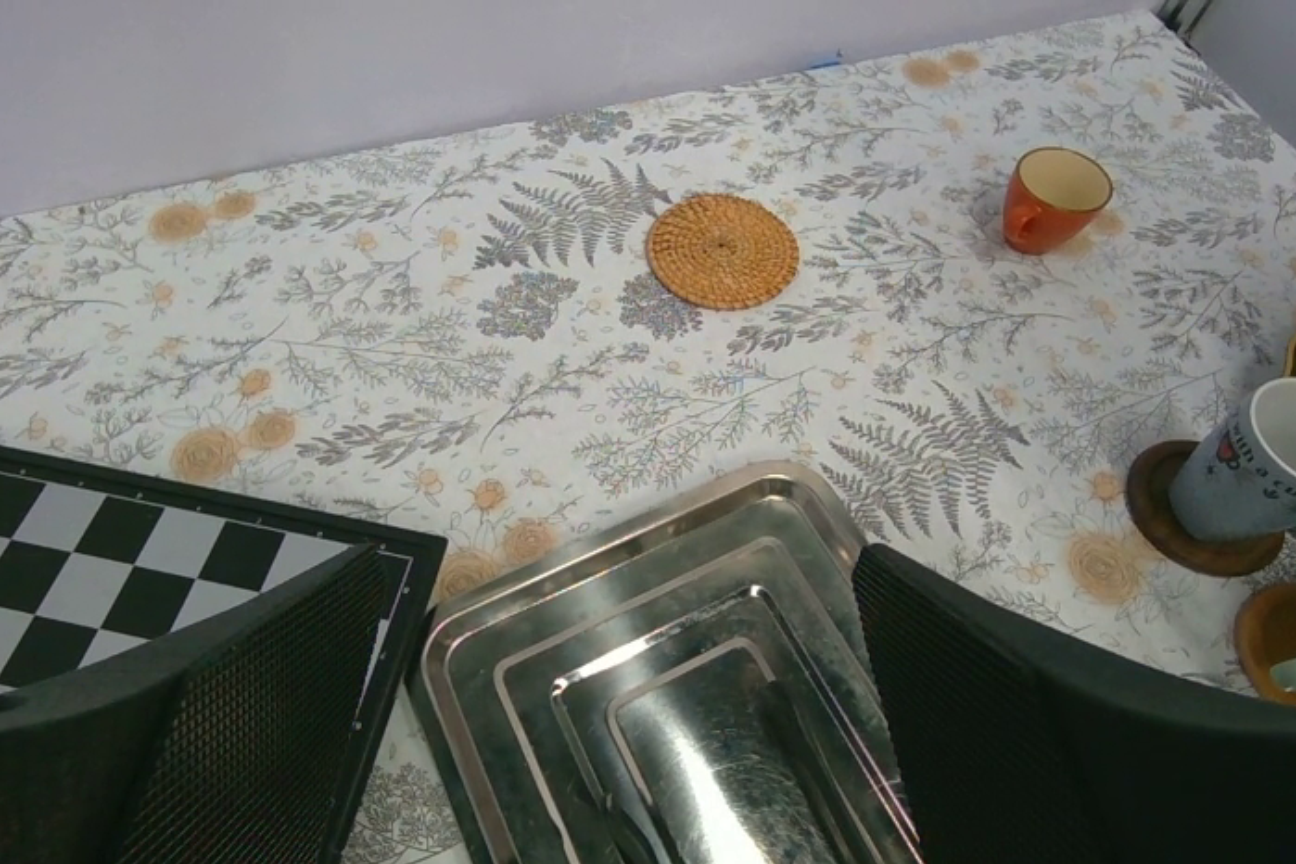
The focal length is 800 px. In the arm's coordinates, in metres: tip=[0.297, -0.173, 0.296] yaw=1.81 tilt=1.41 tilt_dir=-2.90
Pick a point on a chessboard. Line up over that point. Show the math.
Chessboard: pixel (32, 560)
Where the gripper would land: (605, 784)
Error right in the image ≈ -0.305 m
Error up in the image ≈ 0.103 m
Image right, in the arm's axes = (cos(yaw), sin(yaw)) = (cos(1.81), sin(1.81)) = (-0.237, 0.972)
Image up, in the arm's axes = (-sin(yaw), cos(yaw)) = (-0.972, -0.237)
Move = error right * image right + error up * image up = -0.305 * (-0.237, 0.972) + 0.103 * (-0.972, -0.237) = (-0.028, -0.321) m
Goal = tip + move = (0.297, -0.173) + (-0.028, -0.321) = (0.269, -0.494) m
Distance to move = sqrt((-0.028)^2 + (-0.321)^2) = 0.322 m
Lined up to begin with (within 0.02 m)? 0.322 >= 0.02, so no
